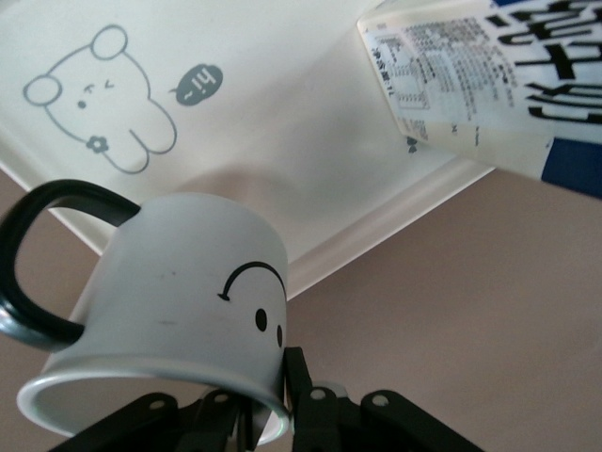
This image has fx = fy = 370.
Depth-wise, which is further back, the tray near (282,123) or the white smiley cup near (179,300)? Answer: The tray
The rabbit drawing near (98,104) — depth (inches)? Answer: Around 7.4 in
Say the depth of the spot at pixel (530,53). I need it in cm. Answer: Around 11.0 cm
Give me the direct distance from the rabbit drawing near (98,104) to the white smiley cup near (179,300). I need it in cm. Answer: Around 12.8 cm
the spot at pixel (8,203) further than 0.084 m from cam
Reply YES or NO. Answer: YES
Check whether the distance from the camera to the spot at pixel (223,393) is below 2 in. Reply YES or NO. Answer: NO
